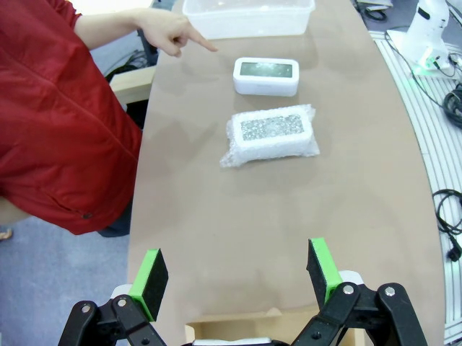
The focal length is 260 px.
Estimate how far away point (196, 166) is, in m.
0.501
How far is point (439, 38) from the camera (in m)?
0.574
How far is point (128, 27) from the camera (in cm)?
43.7
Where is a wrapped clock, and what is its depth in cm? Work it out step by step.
Location: (272, 135)
Opposite edges: (229, 140), (312, 129)
Apparent size = √((312 - 229)² + (140 - 129)²) = 84 px
Actual size ≈ 14.9 cm
Distance from the camera = focal length × actual size / apparent size = 260 × 14.9 / 84 = 46.1 cm
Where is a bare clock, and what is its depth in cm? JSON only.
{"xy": [266, 76], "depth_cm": 50.9}
